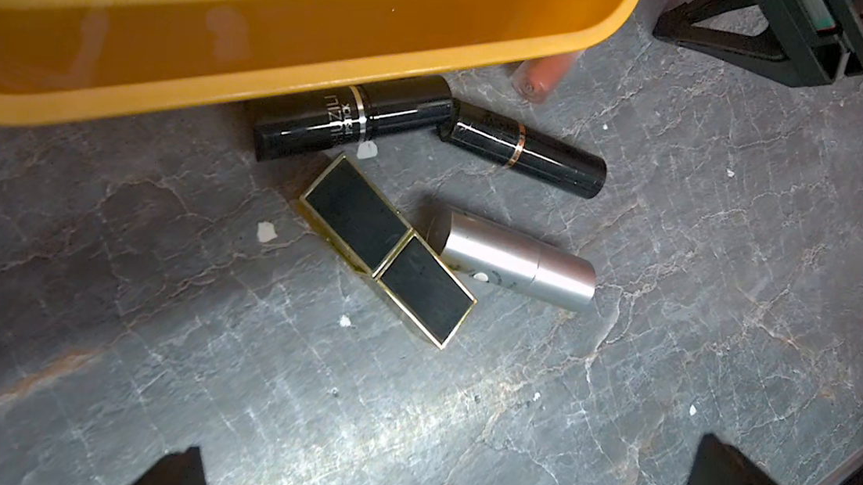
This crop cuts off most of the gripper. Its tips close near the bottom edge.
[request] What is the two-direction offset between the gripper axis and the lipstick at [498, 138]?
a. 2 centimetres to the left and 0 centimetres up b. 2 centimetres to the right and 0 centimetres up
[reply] b.
